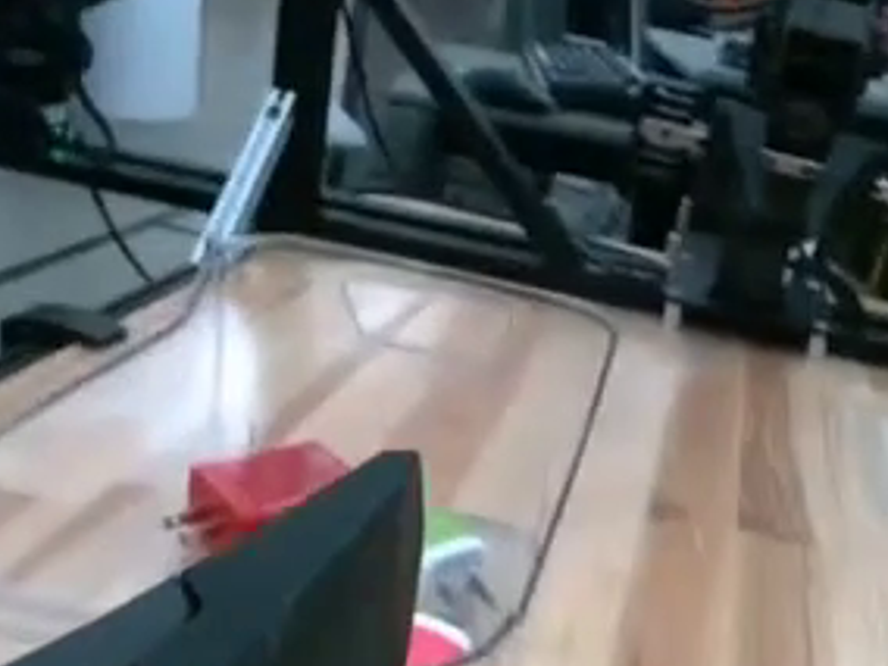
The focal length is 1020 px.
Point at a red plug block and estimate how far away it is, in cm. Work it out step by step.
Position in the image: (245, 489)
Endpoints: (183, 524), (315, 445)
Span in the image = √((315 − 183)² + (524 − 445)²) = 154 px
Actual span ≈ 5.9 cm
Distance from the camera = focal length × actual span ÷ span in the image = 1020 × 5.9 ÷ 154 = 39.1 cm
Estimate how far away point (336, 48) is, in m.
0.76
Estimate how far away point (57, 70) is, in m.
0.82
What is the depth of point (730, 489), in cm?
53.0
